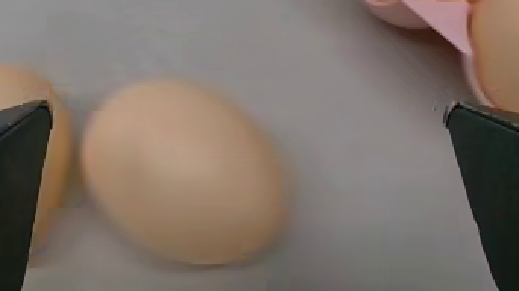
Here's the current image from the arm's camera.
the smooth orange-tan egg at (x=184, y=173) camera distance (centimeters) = 12
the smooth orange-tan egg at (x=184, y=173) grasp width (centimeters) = 5
